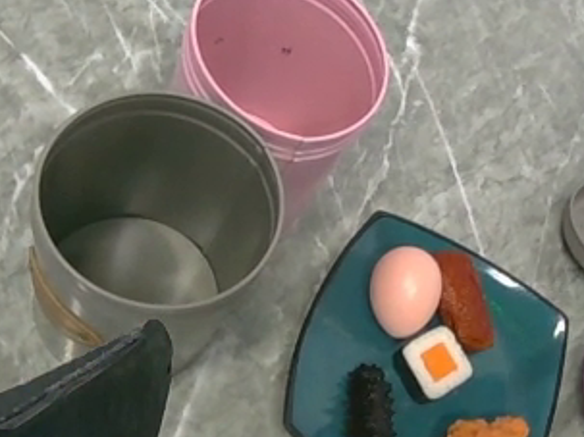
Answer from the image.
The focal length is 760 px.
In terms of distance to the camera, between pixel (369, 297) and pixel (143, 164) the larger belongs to pixel (369, 297).
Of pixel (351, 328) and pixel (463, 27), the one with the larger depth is pixel (463, 27).
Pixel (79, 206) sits 421mm from the camera.
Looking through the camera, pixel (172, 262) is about 490mm away.
